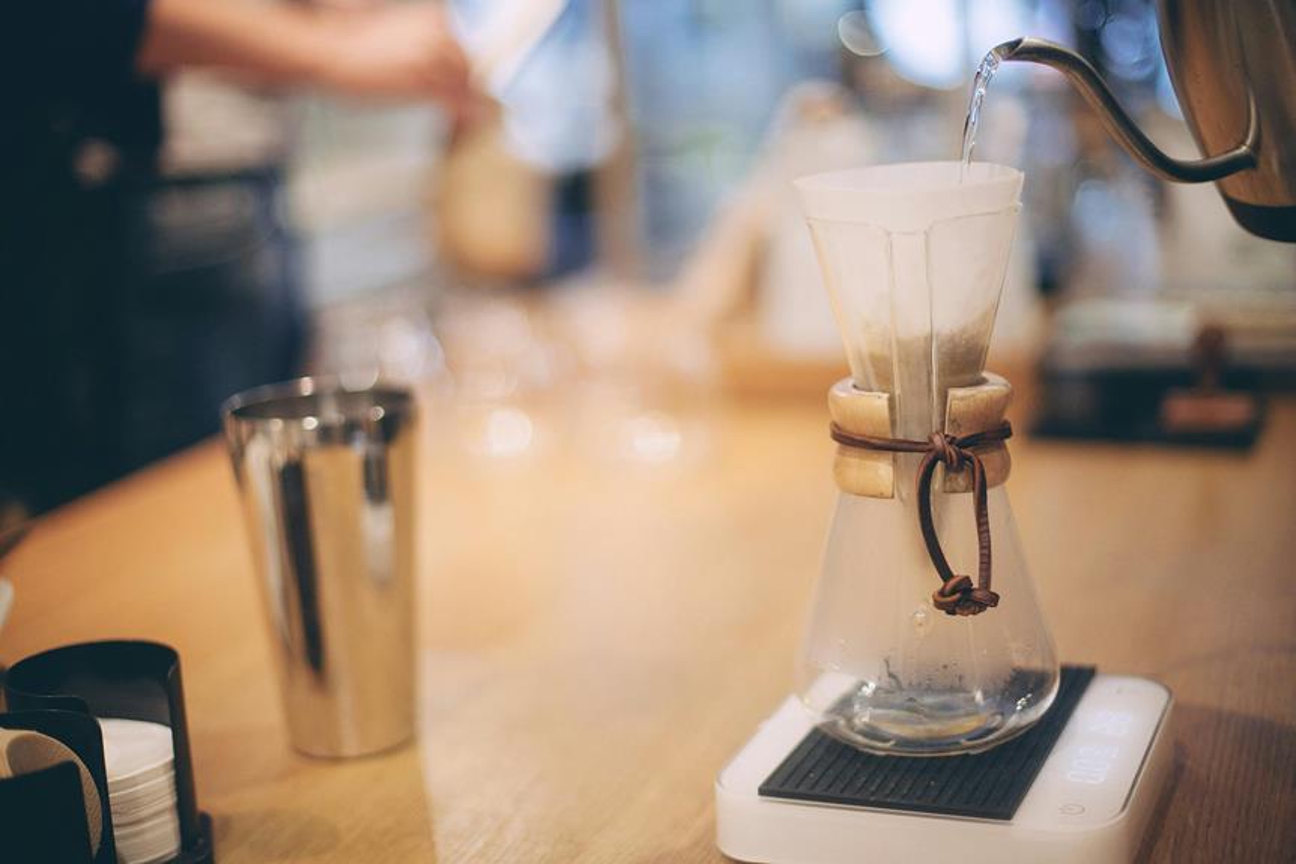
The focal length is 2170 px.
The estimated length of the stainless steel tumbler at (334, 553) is 165 mm.
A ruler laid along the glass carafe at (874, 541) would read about 223 mm.
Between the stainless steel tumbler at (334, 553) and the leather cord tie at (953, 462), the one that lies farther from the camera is the stainless steel tumbler.
